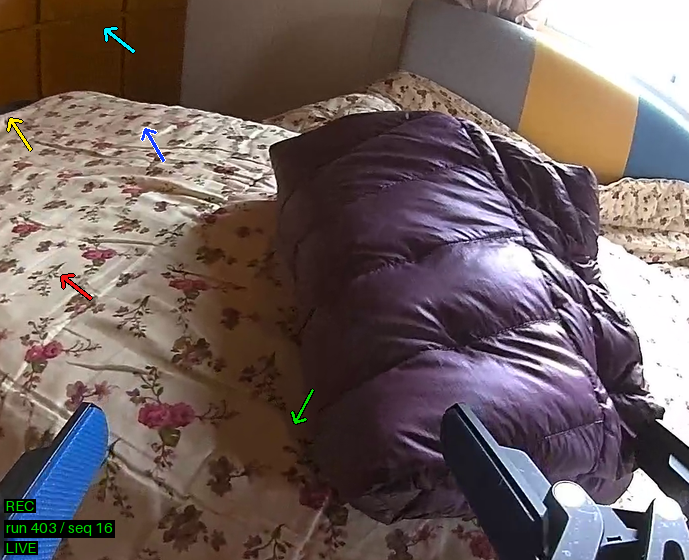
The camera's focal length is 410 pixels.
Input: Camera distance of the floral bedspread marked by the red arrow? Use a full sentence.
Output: Along the camera's viewing axis, the floral bedspread marked by the red arrow is 26.6 centimeters out.
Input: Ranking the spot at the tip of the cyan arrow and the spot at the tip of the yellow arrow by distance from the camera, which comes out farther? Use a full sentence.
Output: When the spot at the tip of the cyan arrow and the spot at the tip of the yellow arrow are compared by camera distance, the farther is the spot at the tip of the cyan arrow.
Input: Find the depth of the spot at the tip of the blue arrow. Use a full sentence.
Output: From the look of it, the spot at the tip of the blue arrow is 52.8 centimeters from the camera.
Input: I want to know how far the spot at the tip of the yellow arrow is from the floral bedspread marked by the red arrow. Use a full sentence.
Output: Taking depth into account, the spot at the tip of the yellow arrow and the floral bedspread marked by the red arrow are 48.9 centimeters apart.
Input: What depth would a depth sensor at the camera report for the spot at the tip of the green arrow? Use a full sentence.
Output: Seen from the camera, the spot at the tip of the green arrow lies at a depth of 22.3 centimeters.
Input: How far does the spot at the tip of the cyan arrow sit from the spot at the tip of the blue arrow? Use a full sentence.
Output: The distance separating the spot at the tip of the blue arrow and the spot at the tip of the cyan arrow is roughly 91.7 centimeters.
